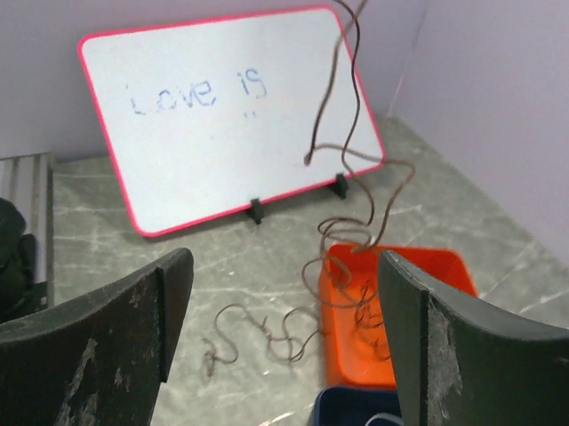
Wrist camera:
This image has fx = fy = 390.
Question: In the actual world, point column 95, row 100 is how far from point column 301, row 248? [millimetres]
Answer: I get 354 mm.

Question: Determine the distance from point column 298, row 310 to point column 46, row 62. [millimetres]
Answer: ~507 mm

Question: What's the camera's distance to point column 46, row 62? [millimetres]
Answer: I'd estimate 569 mm.

